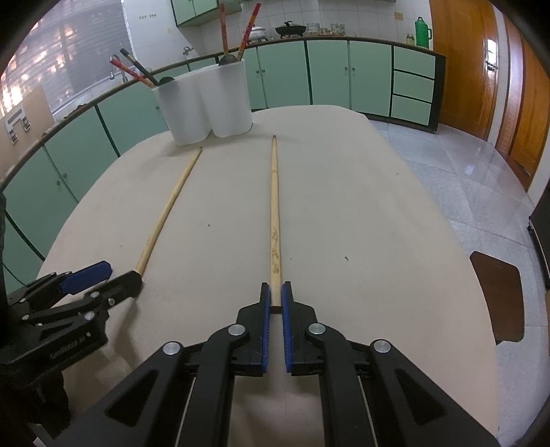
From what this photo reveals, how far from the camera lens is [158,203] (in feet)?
0.717

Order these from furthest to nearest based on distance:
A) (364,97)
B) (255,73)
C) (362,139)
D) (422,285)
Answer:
(255,73)
(364,97)
(362,139)
(422,285)

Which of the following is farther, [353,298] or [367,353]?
[353,298]

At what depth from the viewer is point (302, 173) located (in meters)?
0.211

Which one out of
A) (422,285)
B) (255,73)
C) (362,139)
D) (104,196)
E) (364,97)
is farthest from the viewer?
(255,73)

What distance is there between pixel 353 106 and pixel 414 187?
184.9cm

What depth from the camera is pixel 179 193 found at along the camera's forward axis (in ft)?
0.733

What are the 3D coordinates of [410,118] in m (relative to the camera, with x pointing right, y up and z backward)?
(1.194, 1.019, -1.372)

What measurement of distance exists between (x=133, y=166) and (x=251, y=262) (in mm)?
347

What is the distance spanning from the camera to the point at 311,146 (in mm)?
249

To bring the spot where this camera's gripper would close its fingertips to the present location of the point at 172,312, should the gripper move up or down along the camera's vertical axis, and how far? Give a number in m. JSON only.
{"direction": "down", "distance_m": 0.018}

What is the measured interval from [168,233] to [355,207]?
171 mm

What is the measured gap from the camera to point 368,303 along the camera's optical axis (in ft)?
0.376

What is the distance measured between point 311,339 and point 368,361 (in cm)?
2.4

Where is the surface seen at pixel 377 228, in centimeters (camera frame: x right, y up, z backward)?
(8.0, 0.4, -15.1)

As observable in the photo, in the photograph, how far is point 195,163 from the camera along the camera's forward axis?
10.45 inches

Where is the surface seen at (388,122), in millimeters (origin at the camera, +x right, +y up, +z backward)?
(1026, 1009, -1511)

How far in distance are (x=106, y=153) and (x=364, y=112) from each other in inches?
82.15

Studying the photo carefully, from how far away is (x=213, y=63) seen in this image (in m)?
1.572

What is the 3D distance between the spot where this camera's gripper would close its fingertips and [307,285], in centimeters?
2.0

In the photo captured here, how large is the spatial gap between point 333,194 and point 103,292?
7.95 inches

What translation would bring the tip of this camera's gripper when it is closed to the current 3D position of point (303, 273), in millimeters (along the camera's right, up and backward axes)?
(17, 11, -7)

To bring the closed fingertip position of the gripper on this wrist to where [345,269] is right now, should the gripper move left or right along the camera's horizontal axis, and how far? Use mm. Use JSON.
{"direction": "right", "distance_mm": 46}

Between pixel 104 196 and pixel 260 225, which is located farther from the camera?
pixel 104 196

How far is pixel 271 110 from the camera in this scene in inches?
15.14

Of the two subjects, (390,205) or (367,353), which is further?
(390,205)

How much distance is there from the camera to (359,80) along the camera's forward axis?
1.331 m
